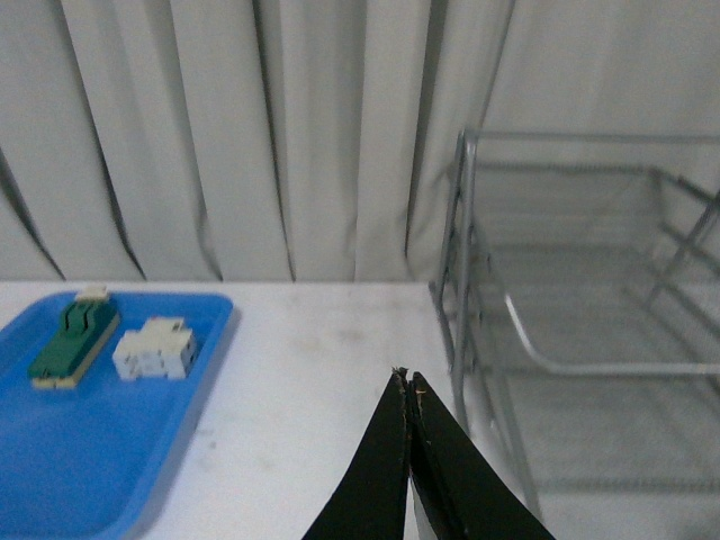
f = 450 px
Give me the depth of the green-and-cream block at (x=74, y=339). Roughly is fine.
Depth: 21 inches.

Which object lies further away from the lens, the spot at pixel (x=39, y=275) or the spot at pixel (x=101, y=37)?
That would be the spot at pixel (x=39, y=275).

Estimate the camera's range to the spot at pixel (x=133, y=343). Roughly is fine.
I'd estimate 20 inches.

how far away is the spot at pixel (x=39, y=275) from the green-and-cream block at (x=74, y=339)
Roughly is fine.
Estimated: 9 inches.

